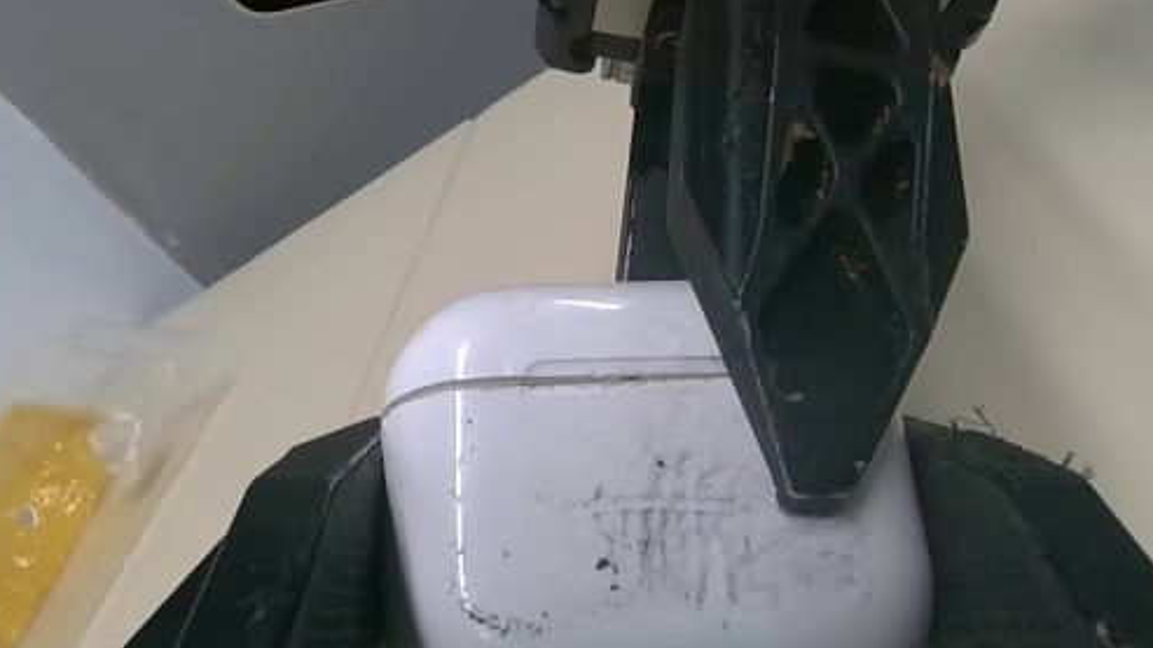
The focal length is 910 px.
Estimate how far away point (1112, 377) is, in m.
0.187
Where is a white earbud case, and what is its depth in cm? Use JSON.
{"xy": [653, 506], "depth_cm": 8.0}
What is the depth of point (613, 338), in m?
0.088
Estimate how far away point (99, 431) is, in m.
0.532
